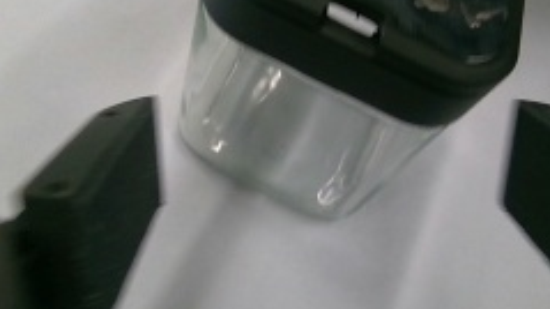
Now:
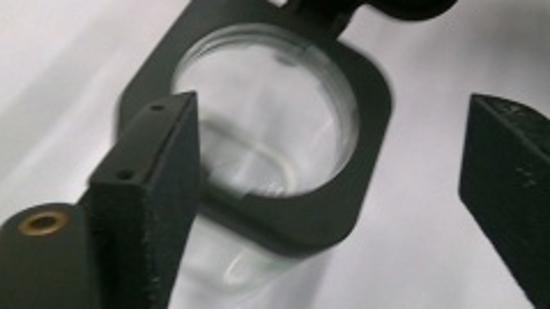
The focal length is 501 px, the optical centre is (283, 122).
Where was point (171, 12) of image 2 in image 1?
out of view
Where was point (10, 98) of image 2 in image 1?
[75, 11]
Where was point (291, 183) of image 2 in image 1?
hidden
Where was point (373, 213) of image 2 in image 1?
[474, 155]
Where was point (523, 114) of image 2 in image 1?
on the gripper
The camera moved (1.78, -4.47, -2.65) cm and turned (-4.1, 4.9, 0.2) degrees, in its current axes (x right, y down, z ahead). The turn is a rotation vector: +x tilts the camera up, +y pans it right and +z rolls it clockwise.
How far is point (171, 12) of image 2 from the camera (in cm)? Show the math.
Match in image 1: out of view, so can't triangulate
Depth ≈ 25.2 cm
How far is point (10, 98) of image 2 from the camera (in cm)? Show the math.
Match in image 1: (75, 11)
Lens distortion: small
Corrected for the turn = (75, 11) rotated by (4.1, -4.9, -0.2) degrees = (18, -32)
Disparity in y = -32 - 98 = -130 px
Pixels from centre = -32 - 122 = -154 px
Depth = (focal length · move down - pixels from centre · move ahead) / disparity = (501 · (-4.47) - (-154) · (-2.65)) / (-130) = (-2239.47 - 408.1) / (-130) = -2647.57 / (-130) = 20.4 cm
